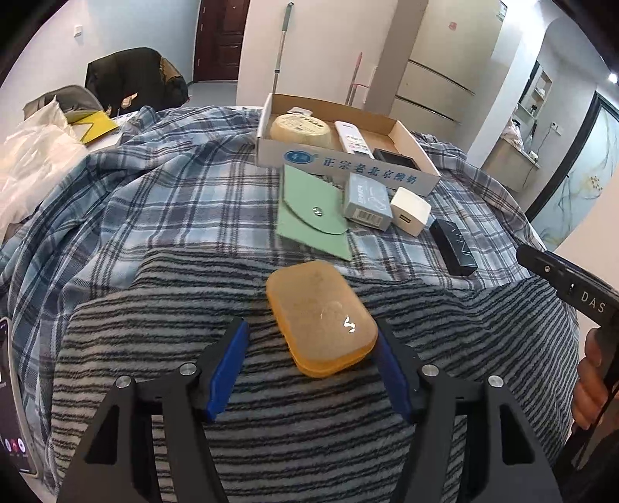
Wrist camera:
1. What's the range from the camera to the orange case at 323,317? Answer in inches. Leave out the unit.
4.3
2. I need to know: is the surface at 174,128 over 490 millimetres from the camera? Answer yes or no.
no
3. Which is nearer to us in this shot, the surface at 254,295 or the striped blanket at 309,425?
striped blanket at 309,425
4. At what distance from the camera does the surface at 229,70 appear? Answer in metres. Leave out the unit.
2.884
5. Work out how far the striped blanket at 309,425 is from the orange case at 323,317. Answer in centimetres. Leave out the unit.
5.2
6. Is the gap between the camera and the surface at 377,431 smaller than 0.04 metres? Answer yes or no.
no
